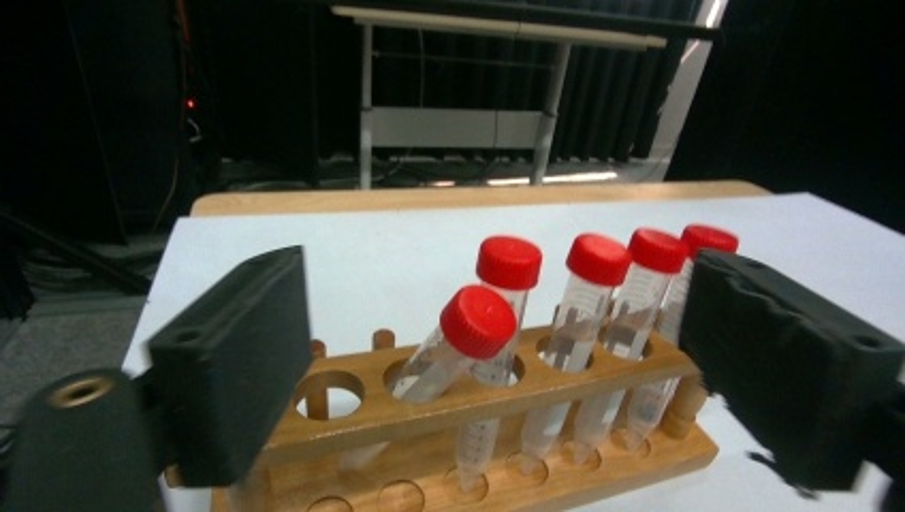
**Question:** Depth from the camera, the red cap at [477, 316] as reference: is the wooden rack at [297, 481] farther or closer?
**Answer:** farther

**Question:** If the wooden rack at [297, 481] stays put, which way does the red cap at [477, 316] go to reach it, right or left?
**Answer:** left

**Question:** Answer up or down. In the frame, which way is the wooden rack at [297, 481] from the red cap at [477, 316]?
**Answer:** down

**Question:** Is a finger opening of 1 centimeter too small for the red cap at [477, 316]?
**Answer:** yes

